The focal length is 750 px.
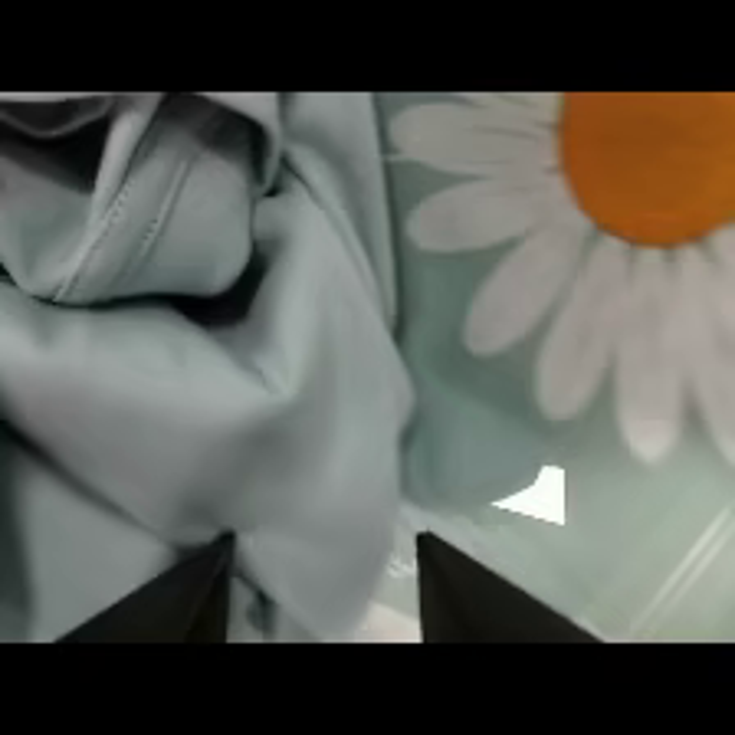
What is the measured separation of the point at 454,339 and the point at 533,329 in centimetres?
2.4

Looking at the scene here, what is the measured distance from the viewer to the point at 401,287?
19.7 cm

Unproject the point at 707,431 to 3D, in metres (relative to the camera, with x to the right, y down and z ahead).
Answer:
(0.078, 0.005, 0.153)

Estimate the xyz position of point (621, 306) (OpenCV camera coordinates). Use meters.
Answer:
(0.062, -0.021, 0.154)

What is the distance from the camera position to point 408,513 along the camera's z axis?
0.229 m

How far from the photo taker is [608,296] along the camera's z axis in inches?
6.13

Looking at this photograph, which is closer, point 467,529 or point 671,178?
point 671,178

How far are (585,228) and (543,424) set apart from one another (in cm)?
5.0

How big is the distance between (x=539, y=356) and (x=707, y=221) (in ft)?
0.155

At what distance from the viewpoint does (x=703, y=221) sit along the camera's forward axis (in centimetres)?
13.7

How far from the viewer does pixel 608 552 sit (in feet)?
0.603

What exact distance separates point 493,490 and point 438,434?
21mm

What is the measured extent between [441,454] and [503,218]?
7.1 centimetres

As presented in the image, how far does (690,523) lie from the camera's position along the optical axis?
0.164m

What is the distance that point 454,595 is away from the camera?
0.526 ft

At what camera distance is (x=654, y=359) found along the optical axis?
15.4cm

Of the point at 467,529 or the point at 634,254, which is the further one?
the point at 467,529

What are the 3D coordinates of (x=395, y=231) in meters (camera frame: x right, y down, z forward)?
(0.019, -0.045, 0.189)

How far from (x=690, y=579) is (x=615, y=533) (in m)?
0.018

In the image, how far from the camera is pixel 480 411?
19.4 centimetres
